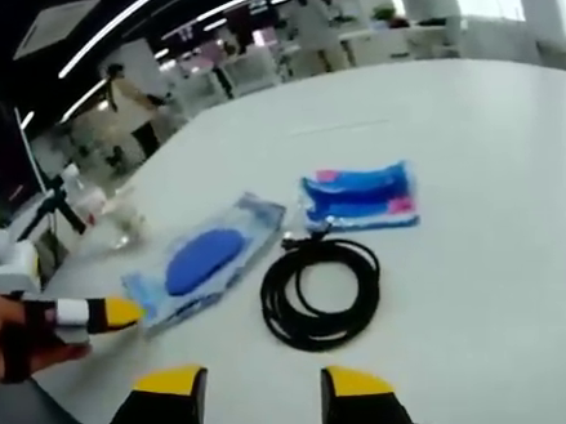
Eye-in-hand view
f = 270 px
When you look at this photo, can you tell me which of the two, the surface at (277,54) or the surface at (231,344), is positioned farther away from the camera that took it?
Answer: The surface at (277,54), I'd say.
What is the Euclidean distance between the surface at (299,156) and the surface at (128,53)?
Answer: Estimated: 450.8 centimeters.
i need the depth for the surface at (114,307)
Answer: The depth is 21.9 centimeters.
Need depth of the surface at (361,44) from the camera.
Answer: Maybe 257.3 centimeters.
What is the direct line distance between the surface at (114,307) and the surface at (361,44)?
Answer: Roughly 326.2 centimeters.
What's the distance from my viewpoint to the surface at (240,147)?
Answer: It's about 59.9 centimeters away.
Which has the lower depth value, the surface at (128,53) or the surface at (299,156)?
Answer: The surface at (299,156) is closer to the camera.
